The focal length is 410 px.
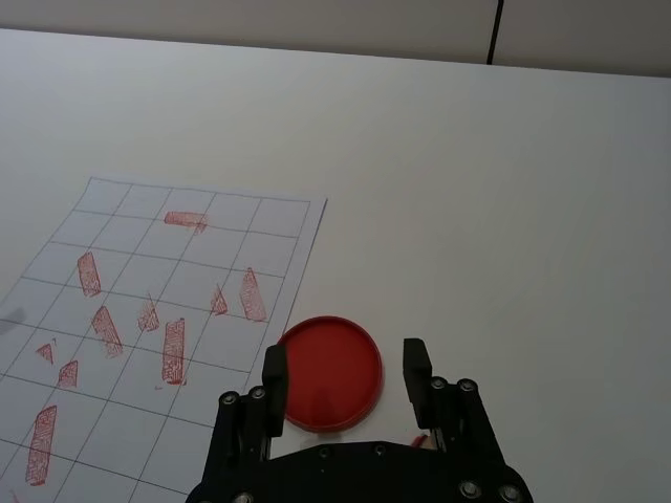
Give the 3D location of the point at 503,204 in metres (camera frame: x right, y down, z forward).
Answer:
(0.118, -0.033, 0.288)

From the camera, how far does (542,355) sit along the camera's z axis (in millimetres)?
233

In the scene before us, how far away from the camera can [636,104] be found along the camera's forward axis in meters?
0.318

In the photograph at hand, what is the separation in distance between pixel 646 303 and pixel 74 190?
0.424m

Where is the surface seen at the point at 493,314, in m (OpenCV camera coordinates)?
(0.096, 0.038, 0.249)

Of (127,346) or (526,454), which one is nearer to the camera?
(526,454)

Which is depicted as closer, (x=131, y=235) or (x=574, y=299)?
(x=574, y=299)

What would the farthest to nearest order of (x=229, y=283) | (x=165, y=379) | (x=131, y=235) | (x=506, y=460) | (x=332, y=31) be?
(x=332, y=31) > (x=131, y=235) > (x=229, y=283) > (x=165, y=379) > (x=506, y=460)

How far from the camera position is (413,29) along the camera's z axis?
0.364 m

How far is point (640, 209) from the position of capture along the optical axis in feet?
0.898

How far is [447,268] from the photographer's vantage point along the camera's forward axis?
26.8 cm

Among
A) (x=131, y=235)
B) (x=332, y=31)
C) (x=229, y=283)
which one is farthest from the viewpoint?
(x=332, y=31)

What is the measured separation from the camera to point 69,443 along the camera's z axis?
0.231m

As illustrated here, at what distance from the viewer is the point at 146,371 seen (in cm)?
25.0

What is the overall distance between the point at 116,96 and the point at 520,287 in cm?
40.2

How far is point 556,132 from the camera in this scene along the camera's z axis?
0.314m

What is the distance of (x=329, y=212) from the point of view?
30.2 cm

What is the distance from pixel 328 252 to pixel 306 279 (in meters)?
0.025

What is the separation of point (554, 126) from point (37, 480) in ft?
1.346

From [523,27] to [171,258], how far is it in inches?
13.09

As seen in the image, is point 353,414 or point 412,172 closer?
point 353,414

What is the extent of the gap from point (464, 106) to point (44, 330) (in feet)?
1.164

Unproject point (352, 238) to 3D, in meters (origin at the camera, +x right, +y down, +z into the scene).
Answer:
(0.013, -0.009, 0.288)
